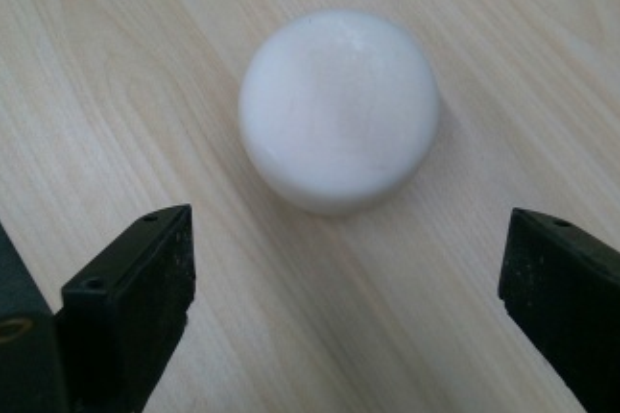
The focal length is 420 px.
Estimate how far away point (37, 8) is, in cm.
17.0
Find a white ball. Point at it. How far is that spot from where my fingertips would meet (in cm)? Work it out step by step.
Where the fingertips would meet: pixel (339, 221), depth ≈ 11.2 cm
White ball: pixel (338, 97), depth ≈ 12.7 cm
Ahead = object depth − fingertip depth = 12.7 − 11.2 = 1.5 cm
Right of the fingertips ≈ 0.1 cm
Down from the fingertips ≈ -3.7 cm
Straight-line distance = √(ahead² + right² + down²) = √(1.5² + 0.1² + (-3.7)²) = 4.0 cm
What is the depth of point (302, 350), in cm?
15.6
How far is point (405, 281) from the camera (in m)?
0.159
